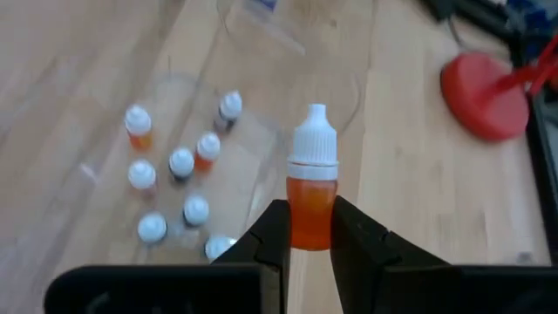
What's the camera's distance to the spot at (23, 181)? 19 centimeters.
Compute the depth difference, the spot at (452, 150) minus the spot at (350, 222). 28 centimeters.
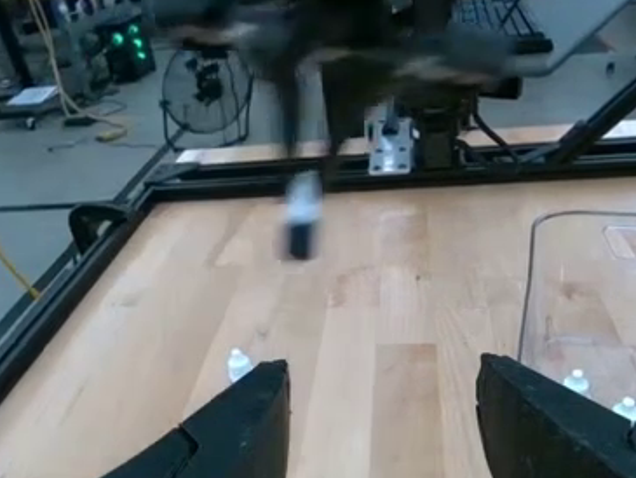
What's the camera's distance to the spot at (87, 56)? 417 centimeters.
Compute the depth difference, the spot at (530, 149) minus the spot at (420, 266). 15 centimeters.
